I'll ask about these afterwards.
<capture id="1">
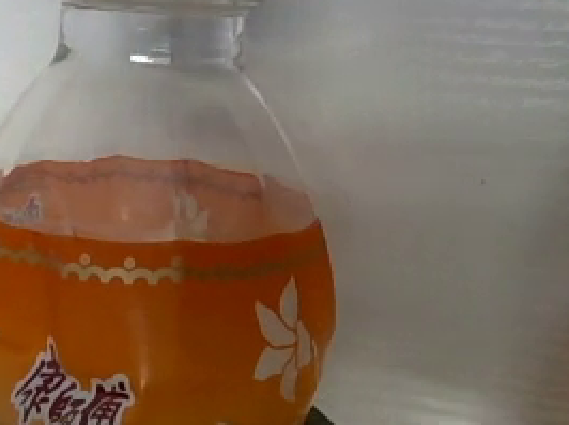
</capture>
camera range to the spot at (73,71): 12 cm
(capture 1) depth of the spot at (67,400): 10 cm
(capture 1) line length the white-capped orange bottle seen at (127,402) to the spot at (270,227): 3 cm
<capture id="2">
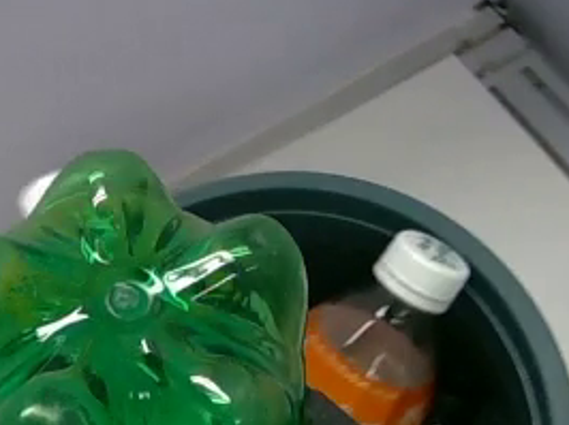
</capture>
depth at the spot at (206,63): 64 cm
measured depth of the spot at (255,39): 65 cm
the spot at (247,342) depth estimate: 13 cm
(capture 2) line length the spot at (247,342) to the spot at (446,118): 57 cm
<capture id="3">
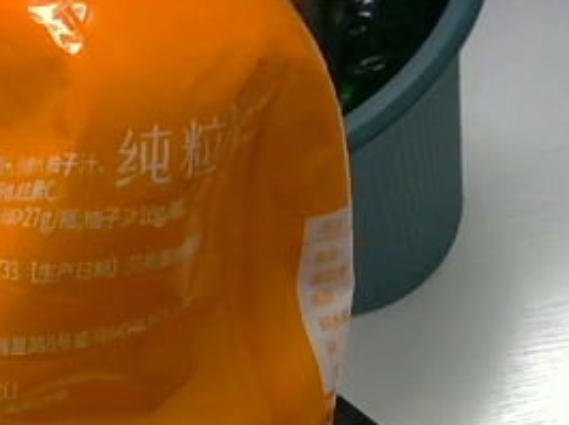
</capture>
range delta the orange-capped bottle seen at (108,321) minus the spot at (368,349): -48 cm
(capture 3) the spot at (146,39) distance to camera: 9 cm
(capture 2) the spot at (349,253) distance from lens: 36 cm
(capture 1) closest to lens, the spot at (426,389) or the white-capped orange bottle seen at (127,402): the white-capped orange bottle seen at (127,402)
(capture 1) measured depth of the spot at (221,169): 11 cm
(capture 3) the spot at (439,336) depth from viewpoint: 56 cm
